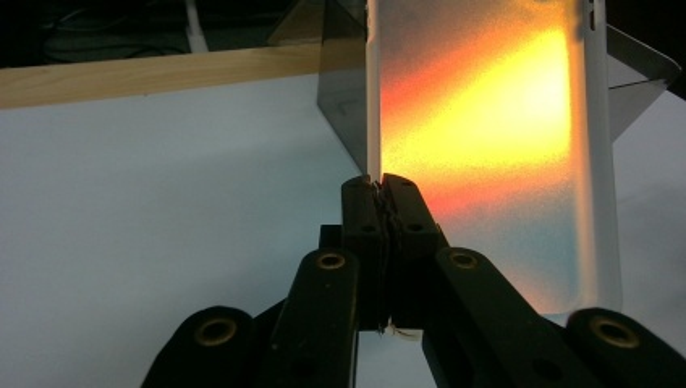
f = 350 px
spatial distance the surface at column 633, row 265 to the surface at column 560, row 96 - 23 cm
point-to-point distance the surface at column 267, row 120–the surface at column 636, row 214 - 32 cm
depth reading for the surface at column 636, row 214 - 29 cm
